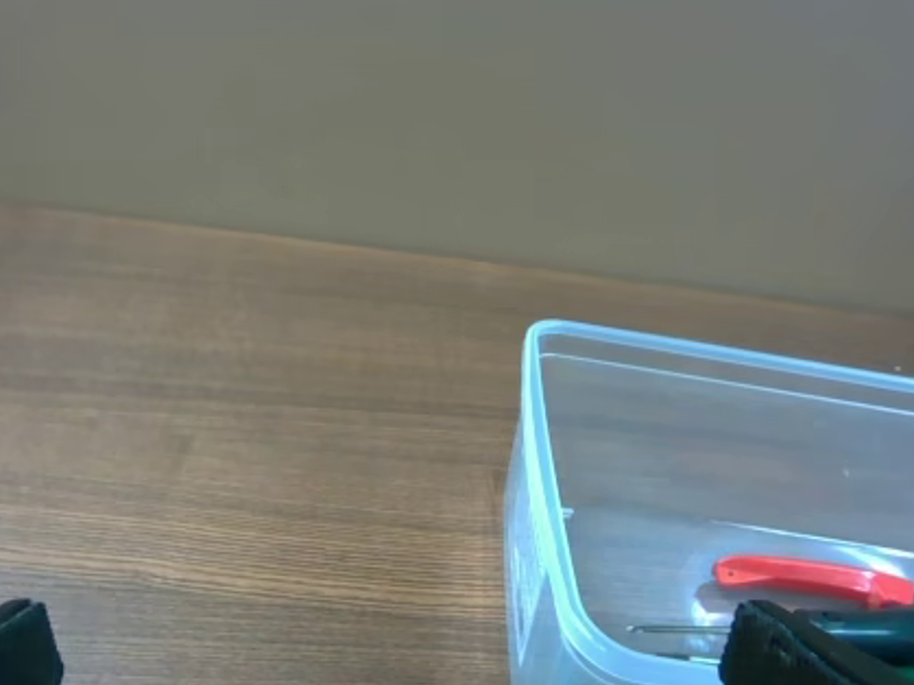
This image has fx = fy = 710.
(1) Sideways, where's the container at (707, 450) compared to the fingertips? Use a full sentence.
Solution: The sideways correction needed to align the end effector with the container is 153 mm to the right.
(2) Would a 480 mm advance of the TCP along its approach vector fall short of the container?
Solution: no
